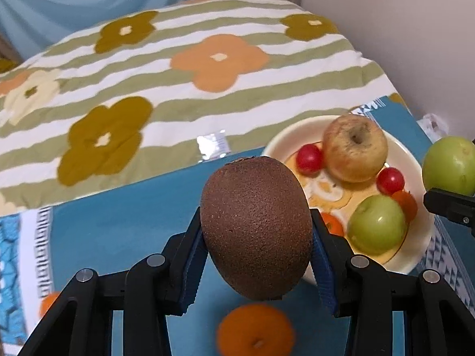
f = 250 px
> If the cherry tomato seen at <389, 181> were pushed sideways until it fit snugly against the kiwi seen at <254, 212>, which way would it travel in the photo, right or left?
Left.
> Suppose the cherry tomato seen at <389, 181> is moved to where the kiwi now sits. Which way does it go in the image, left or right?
Left.
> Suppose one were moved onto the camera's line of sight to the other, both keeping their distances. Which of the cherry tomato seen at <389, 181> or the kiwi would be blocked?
The cherry tomato.
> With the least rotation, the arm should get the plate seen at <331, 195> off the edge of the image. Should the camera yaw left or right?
Left.
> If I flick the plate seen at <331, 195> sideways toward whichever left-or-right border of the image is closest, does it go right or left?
Right.
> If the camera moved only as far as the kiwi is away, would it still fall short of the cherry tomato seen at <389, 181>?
Yes.
